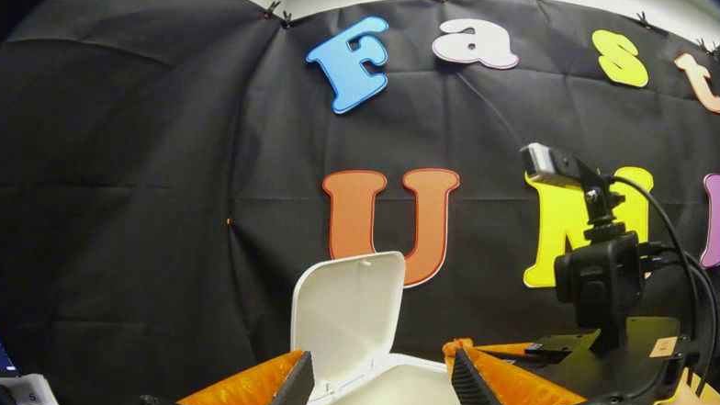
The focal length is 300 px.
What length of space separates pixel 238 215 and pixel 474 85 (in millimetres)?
667

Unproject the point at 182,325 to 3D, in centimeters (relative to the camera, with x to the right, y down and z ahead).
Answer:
(-41.0, 29.5, 51.8)

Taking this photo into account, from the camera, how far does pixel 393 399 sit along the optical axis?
1.044 feet

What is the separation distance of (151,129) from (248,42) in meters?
0.438

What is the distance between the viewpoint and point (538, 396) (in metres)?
0.069

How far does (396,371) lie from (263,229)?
46.7 cm

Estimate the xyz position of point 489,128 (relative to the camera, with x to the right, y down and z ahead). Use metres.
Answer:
(0.281, -0.195, 0.592)

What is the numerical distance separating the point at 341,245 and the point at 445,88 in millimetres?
487

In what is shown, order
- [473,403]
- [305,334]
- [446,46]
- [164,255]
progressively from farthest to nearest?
[446,46], [164,255], [305,334], [473,403]

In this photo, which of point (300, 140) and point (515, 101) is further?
point (300, 140)

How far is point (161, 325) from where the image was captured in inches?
18.81

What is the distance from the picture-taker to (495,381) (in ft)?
0.292

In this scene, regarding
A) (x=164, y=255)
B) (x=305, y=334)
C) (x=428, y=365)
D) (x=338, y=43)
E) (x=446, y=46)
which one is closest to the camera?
(x=305, y=334)

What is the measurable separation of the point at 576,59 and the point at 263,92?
855 millimetres

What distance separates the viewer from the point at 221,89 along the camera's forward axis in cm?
67.0

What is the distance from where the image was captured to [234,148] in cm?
70.8

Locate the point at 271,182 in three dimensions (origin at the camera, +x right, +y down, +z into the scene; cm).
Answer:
(-21.2, -5.7, 67.8)

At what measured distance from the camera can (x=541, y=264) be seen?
19.57 inches

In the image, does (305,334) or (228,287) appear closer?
(305,334)

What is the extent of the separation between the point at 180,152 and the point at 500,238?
72.7 centimetres

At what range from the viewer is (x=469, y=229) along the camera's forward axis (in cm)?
56.5

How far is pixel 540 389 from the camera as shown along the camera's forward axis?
7.3 centimetres

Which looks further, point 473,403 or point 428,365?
point 428,365
